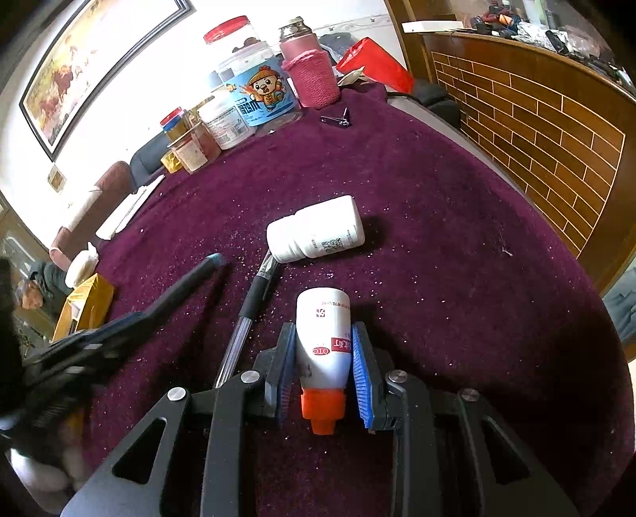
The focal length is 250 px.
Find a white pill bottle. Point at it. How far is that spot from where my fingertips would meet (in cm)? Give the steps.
Where the fingertips would meet: pixel (321, 336), depth: about 12.9 cm
White pill bottle: pixel (318, 235), depth: about 14.6 cm
Forward = object depth - fingertip depth = 14.6 - 12.9 = 1.7 cm
Right of the fingertips: about -0.2 cm
Down from the fingertips: about -5.7 cm
Distance = sqrt(forward^2 + right^2 + down^2) = sqrt(1.7^2 + (-0.2)^2 + (-5.7)^2) = 6.0 cm
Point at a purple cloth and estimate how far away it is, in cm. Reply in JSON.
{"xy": [437, 238], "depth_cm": 13.6}
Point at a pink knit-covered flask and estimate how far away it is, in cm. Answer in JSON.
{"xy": [310, 71], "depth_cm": 30.6}
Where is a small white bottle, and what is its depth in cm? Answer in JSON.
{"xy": [323, 338], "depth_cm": 10.5}
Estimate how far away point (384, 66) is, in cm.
71.1
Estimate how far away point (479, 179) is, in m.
0.103
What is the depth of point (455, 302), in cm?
11.4
